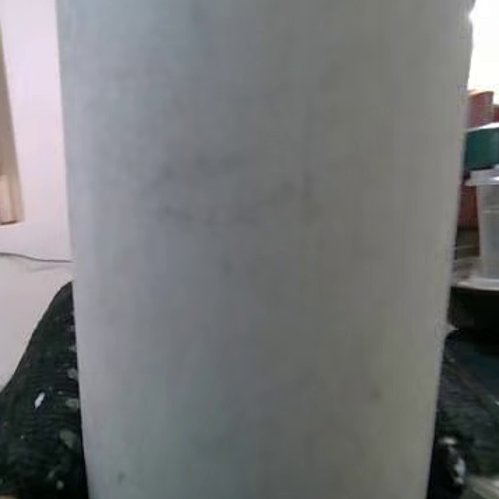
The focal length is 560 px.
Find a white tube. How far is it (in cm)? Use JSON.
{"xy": [264, 77], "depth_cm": 5.1}
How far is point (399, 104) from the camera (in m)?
0.05
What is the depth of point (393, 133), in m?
0.05
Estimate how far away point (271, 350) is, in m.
0.05
